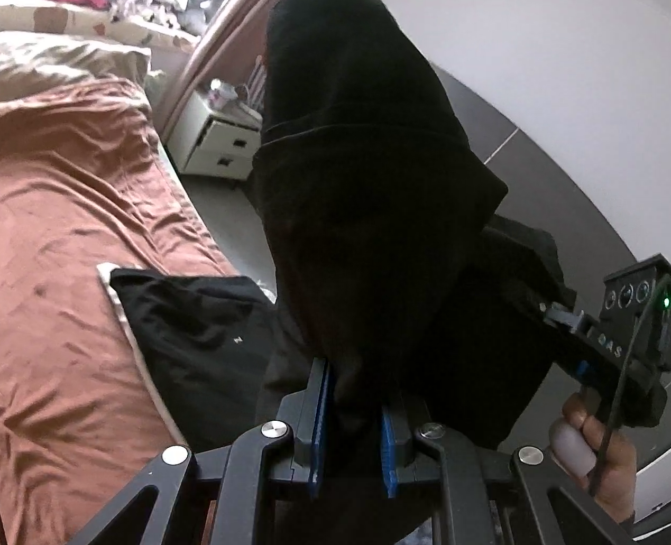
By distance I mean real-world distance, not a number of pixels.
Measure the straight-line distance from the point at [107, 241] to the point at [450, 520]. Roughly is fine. 632 mm
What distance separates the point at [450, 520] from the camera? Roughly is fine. 47 mm
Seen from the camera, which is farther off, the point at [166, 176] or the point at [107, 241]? the point at [166, 176]
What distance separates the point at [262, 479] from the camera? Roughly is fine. 60 mm
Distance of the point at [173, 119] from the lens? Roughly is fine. 1284 mm
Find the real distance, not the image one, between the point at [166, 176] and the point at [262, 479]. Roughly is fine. 829 mm
